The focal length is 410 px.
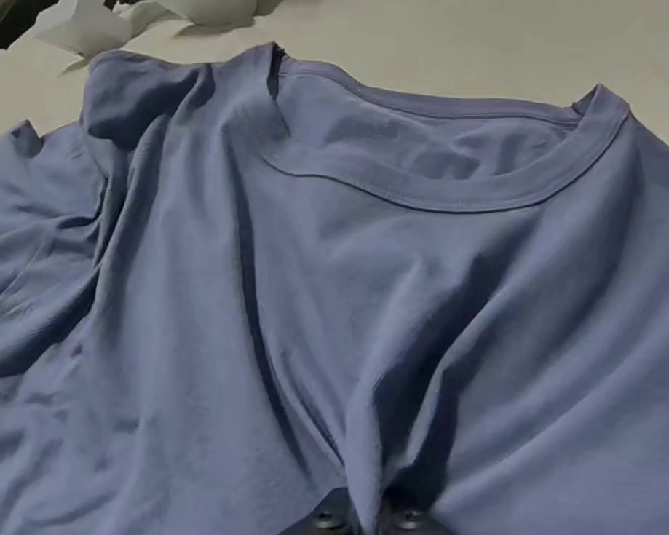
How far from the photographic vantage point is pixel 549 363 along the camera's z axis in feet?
0.36

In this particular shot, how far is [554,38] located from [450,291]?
0.22 metres

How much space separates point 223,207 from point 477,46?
0.18 m

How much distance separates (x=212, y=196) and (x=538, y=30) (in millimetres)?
234

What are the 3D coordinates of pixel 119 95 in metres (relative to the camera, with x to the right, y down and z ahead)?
(-0.117, -0.095, 0.195)

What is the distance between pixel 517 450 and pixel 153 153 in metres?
0.20

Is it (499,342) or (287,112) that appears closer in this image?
(499,342)

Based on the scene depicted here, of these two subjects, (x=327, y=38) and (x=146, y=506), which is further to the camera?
(x=327, y=38)

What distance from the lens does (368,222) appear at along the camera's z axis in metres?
0.15

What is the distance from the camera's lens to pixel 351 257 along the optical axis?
0.14 meters

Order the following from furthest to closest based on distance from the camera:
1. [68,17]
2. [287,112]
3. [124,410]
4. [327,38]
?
[68,17]
[327,38]
[287,112]
[124,410]

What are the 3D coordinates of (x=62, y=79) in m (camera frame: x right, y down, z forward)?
(-0.256, -0.181, 0.314)

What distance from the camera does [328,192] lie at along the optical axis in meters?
0.15

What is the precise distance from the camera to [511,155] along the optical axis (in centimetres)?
15.2

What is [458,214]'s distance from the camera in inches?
5.56

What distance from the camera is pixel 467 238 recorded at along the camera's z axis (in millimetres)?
133

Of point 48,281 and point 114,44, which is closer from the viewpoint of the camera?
point 48,281

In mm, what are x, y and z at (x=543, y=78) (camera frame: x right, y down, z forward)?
(111, -107, 194)

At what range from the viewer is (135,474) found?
0.370 feet

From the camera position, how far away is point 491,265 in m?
0.13

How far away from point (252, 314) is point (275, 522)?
0.222 feet

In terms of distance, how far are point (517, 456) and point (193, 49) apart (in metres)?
0.32

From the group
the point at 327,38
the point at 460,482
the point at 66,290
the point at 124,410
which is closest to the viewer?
the point at 460,482
